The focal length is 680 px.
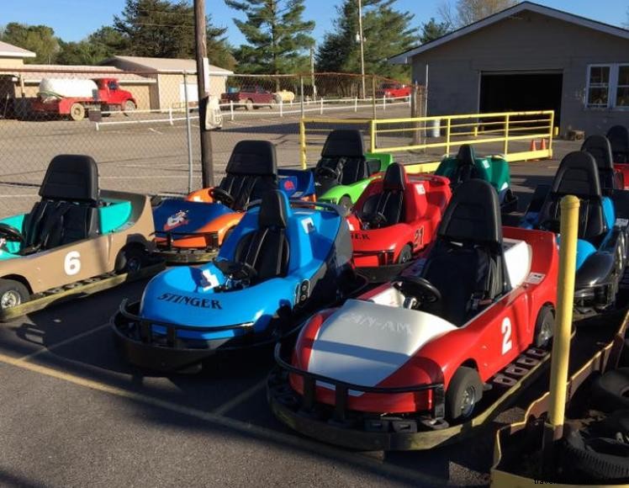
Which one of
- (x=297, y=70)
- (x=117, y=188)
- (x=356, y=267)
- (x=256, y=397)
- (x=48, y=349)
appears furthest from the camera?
(x=297, y=70)

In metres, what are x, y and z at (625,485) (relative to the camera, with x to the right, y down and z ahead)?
(1.42, 1.10, 3.08)

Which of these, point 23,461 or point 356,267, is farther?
point 356,267

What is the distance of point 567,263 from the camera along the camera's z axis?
2816mm

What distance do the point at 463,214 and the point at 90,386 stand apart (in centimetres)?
303

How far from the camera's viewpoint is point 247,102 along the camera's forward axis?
42.8 m

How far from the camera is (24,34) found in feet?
232

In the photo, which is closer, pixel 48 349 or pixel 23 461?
pixel 23 461

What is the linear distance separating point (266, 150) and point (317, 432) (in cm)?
598

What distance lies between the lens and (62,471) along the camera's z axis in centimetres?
379

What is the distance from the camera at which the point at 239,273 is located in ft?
18.3

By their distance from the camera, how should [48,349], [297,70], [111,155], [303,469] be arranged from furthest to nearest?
[297,70] > [111,155] > [48,349] > [303,469]

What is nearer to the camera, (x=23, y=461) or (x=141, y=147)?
(x=23, y=461)

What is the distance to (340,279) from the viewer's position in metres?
6.13

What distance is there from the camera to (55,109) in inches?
1357

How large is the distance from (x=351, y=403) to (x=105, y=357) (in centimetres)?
243

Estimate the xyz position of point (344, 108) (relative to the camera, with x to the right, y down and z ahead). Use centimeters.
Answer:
(172, -784, 3903)

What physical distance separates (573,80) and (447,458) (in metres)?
21.6

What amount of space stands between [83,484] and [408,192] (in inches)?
213

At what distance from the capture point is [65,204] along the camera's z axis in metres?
7.39

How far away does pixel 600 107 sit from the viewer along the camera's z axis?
22.7 meters

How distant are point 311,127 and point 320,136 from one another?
4.42 meters

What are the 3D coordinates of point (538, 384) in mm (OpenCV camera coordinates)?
(1582, 994, 4773)
